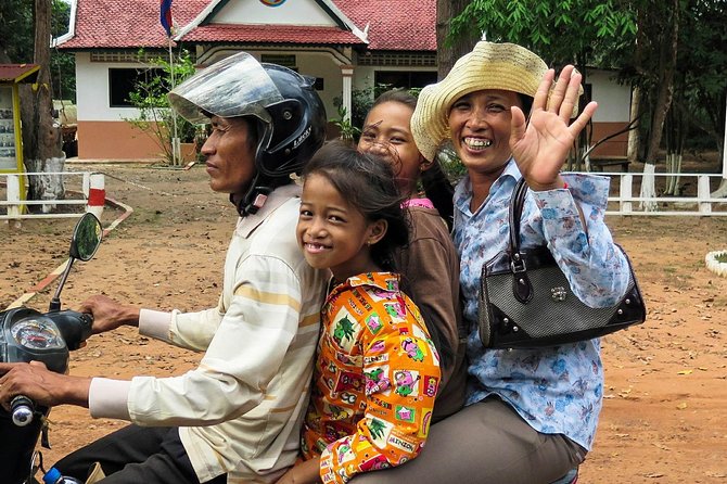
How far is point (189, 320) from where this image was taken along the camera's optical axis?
2795 mm

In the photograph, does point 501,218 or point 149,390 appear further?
point 501,218

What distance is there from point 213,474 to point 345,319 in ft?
1.74

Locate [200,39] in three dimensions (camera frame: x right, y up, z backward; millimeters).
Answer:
(-4272, 5294, -24156)

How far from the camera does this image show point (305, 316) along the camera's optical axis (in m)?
2.23

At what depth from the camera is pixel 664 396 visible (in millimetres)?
5863

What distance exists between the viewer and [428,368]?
2053mm

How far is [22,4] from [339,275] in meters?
23.8

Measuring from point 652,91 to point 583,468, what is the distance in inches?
650

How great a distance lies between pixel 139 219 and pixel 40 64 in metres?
2.93

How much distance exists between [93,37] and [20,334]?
25.8 meters

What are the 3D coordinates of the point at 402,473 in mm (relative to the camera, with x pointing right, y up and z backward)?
(88, -526, -2098)

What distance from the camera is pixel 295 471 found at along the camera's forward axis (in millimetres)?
2229

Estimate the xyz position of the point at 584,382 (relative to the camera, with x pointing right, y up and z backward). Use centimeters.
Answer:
(55, -35, -230)

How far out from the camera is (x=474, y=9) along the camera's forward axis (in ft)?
41.9

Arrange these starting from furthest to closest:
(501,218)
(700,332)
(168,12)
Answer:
(168,12), (700,332), (501,218)

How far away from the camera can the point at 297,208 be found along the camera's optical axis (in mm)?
2328

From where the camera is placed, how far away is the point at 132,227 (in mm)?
12930

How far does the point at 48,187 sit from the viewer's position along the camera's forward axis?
45.9ft

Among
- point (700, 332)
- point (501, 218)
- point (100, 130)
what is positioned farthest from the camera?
point (100, 130)

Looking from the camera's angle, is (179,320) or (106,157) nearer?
(179,320)

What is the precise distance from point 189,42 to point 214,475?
914 inches

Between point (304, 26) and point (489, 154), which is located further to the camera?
point (304, 26)
